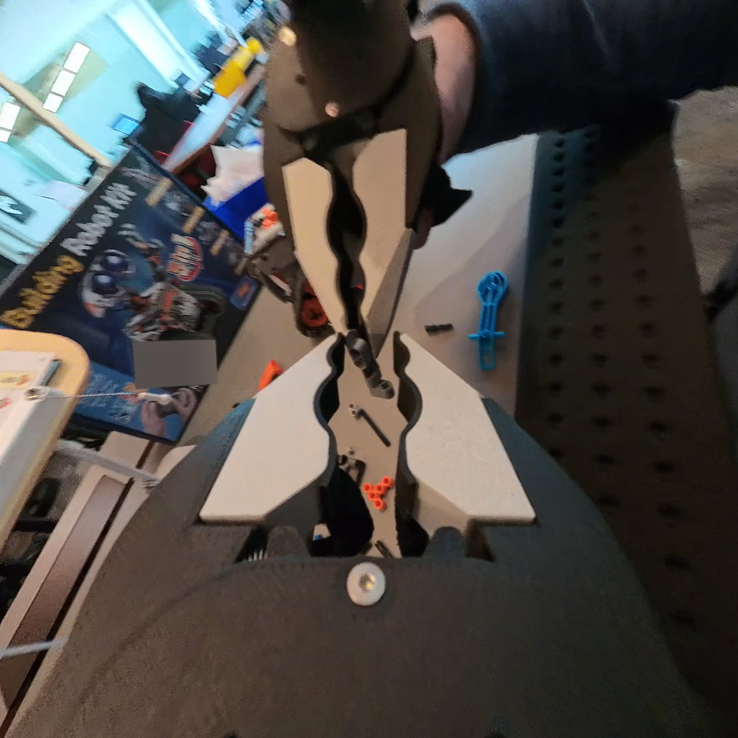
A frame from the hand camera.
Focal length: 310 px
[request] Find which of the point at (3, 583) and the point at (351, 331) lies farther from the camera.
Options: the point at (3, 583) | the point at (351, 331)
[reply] the point at (3, 583)
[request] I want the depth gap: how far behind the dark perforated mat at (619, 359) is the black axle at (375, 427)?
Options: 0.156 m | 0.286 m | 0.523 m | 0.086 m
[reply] 0.086 m
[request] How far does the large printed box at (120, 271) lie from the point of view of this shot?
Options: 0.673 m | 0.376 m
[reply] 0.376 m
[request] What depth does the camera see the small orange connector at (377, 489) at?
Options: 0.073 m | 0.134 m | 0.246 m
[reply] 0.246 m
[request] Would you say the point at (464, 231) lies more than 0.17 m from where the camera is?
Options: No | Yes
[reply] Yes
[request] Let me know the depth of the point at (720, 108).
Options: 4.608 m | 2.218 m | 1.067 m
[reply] 1.067 m
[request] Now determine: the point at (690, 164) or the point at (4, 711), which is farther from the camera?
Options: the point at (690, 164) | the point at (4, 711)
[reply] the point at (690, 164)
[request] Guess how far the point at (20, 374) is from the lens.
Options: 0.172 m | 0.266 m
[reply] 0.266 m
